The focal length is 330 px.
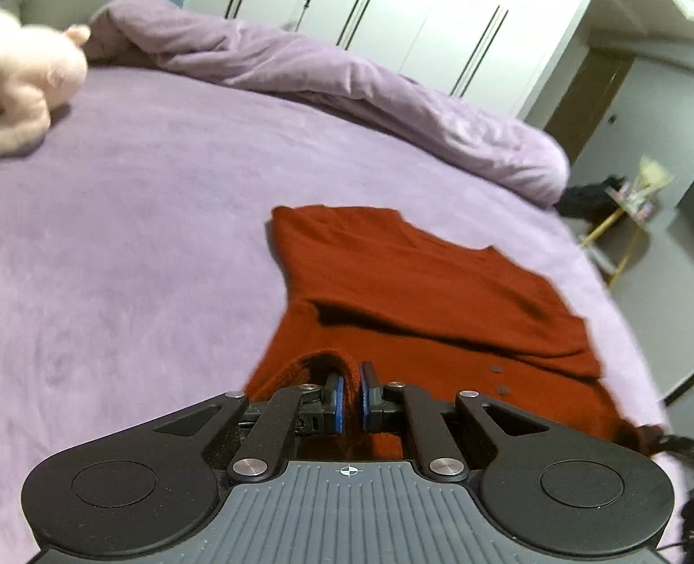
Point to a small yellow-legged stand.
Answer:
[606,226]

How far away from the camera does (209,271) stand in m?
0.28

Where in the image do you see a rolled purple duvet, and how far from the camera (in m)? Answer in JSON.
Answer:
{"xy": [347, 84], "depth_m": 0.746}

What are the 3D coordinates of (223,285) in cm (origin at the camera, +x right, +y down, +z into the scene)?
(-10.7, 0.2, 27.5)

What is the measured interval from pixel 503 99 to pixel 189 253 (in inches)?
89.44

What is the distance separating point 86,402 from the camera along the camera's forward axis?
156 millimetres

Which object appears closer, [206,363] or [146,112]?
[206,363]

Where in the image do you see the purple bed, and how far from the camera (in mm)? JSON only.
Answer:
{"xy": [137, 244], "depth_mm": 267}

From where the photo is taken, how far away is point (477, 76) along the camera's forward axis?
1.74m

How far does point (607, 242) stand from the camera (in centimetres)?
193.5

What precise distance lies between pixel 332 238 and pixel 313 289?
9.6cm

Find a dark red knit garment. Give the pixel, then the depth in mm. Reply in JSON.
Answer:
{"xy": [413, 290], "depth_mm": 354}

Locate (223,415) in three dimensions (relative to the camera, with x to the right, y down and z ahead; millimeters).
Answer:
(-33, 36, 81)

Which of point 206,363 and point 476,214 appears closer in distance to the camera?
point 206,363

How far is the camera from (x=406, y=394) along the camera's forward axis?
0.10m

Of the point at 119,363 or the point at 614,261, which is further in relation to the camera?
the point at 614,261

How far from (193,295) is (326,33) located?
83.09 inches

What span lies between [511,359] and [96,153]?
59.5 centimetres

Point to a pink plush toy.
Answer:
[30,79]

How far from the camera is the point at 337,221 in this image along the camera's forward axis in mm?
402

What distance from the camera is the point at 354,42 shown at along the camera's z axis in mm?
1699

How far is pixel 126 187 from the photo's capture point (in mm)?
316
